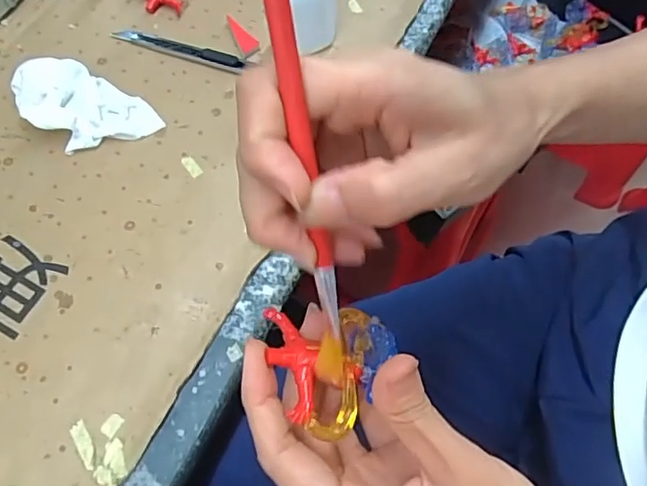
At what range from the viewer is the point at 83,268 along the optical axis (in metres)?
0.321

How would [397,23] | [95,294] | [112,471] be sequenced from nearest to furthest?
[112,471]
[95,294]
[397,23]

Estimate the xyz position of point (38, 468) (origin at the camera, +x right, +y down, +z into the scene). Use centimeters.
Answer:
(-14.4, 11.4, 27.5)

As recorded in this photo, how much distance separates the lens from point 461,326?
40.4 cm

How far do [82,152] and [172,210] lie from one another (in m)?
0.077

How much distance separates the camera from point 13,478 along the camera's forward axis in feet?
0.892

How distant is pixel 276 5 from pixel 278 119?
3.2 centimetres

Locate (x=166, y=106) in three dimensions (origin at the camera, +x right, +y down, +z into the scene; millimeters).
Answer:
(-110, -95, 375)

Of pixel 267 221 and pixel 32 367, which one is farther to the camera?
pixel 32 367

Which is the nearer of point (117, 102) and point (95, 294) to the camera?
point (95, 294)

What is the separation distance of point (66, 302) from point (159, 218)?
73mm

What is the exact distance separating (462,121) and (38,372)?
0.255m

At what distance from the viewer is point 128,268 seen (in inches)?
12.67

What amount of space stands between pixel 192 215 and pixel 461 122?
0.663 ft

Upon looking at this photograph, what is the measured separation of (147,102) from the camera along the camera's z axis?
1.210 ft

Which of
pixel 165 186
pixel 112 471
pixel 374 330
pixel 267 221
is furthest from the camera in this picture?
pixel 165 186

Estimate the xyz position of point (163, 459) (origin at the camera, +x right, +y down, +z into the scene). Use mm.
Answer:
(-84, 113, 288)

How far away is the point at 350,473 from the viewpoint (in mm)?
228

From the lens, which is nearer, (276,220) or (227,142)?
(276,220)

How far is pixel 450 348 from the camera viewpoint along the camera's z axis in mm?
402

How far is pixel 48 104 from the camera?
350 mm

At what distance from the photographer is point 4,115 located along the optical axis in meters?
0.366

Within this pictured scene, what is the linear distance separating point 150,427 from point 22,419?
0.221 feet
